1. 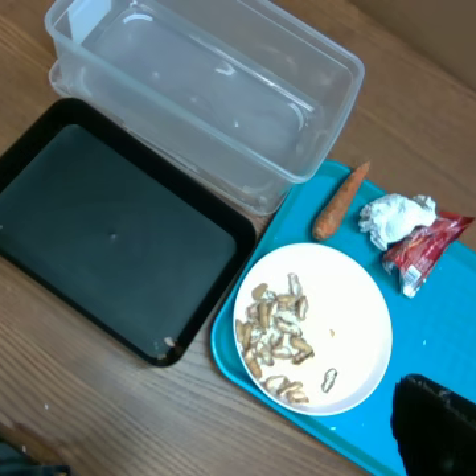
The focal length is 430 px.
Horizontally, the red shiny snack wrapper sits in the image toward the right.
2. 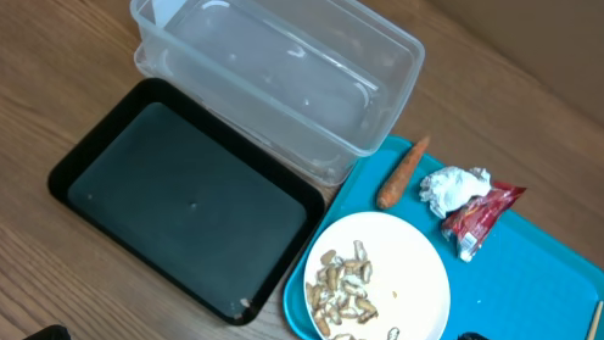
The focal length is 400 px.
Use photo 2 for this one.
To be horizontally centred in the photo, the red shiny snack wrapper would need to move left.
